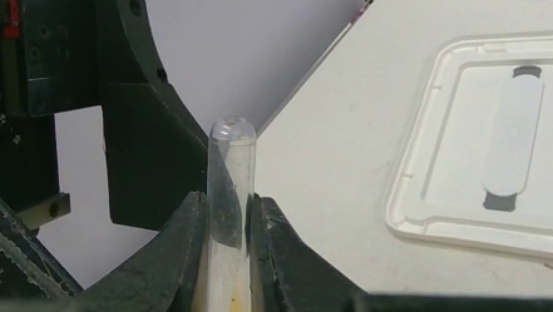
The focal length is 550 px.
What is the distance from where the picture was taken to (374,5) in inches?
33.36

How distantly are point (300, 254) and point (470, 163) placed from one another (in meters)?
0.53

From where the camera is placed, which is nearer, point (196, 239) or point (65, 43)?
point (196, 239)

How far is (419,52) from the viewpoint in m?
0.74

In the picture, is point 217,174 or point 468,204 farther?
point 468,204

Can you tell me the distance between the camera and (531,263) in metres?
0.50

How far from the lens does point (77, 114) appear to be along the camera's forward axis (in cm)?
61.2

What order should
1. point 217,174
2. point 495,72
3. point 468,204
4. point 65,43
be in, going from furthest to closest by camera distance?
point 495,72 → point 468,204 → point 65,43 → point 217,174

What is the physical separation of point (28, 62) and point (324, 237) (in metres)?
0.45

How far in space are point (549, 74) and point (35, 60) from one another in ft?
1.91

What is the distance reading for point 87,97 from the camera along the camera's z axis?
0.709 feet

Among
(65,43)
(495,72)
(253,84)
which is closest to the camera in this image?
(65,43)

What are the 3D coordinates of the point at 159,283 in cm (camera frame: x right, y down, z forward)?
(-1.8, 2.0, 8.4)

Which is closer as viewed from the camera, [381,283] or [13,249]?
[13,249]

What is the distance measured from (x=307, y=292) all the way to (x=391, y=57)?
0.70m

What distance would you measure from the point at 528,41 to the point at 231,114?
39.2 cm

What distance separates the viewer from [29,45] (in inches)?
7.34

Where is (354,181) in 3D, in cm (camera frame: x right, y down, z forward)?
(8.8, 2.8, 63.7)

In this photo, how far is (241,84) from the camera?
780 mm

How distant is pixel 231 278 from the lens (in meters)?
0.14

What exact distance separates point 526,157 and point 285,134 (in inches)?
11.65

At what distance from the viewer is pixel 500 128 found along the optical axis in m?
0.60

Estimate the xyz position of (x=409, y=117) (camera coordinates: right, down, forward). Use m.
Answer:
(0.159, -0.047, 0.667)
